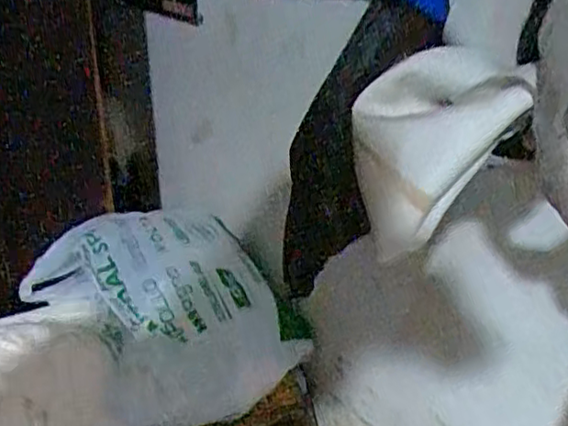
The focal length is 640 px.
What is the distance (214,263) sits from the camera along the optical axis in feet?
2.833

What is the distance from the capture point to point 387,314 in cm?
75.1

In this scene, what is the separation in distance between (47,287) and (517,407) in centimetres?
63.2

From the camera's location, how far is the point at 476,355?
64.1 cm

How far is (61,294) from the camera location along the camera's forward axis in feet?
2.966

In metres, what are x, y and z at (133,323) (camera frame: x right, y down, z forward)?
(-0.199, 0.146, 0.846)

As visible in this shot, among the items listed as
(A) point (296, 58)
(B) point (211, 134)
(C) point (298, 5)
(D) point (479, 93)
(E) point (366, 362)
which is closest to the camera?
(D) point (479, 93)

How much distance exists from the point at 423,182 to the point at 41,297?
0.729 meters

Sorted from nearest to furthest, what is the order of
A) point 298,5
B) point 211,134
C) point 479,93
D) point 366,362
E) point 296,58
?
point 479,93, point 298,5, point 366,362, point 296,58, point 211,134

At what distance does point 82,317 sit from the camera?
0.864m

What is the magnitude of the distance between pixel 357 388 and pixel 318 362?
2.39 inches

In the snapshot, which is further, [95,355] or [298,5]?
[95,355]

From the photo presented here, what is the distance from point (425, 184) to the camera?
0.327 m

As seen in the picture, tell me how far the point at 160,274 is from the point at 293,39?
34.8 centimetres

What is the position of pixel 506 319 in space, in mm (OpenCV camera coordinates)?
(206, 99, 604)

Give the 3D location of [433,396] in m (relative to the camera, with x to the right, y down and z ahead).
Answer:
(0.161, 0.198, 0.701)

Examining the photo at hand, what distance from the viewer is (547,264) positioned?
549 mm

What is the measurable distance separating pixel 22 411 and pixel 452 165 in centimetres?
63.0

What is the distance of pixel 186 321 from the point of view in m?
0.828

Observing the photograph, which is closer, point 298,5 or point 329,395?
point 298,5

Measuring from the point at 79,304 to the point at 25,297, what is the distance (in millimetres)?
87

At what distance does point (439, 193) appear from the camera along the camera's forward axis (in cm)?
33.3
